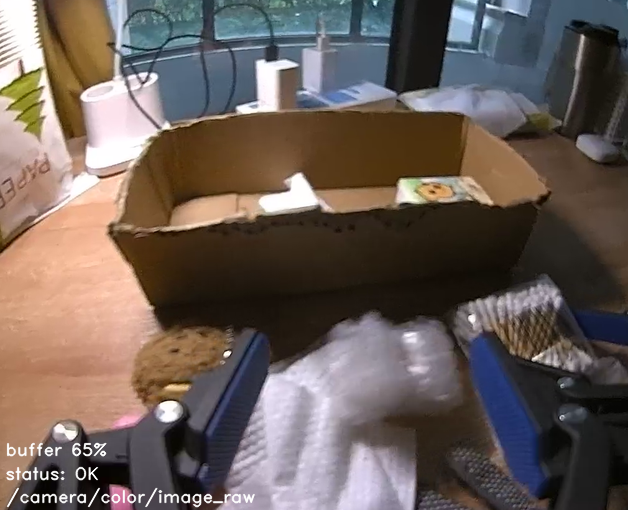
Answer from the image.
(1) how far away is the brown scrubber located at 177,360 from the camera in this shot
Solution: 159 millimetres
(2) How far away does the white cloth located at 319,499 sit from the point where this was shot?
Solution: 132 millimetres
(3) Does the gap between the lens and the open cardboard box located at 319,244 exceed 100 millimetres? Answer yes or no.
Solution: Yes
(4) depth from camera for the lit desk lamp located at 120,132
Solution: 359 millimetres
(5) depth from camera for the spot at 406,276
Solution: 234 millimetres
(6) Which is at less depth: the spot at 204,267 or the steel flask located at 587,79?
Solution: The spot at 204,267
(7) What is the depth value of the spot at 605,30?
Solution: 320 millimetres
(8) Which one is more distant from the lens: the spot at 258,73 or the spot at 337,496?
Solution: The spot at 258,73
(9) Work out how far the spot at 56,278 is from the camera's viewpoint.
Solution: 242 millimetres
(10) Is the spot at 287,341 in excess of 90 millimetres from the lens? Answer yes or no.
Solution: Yes
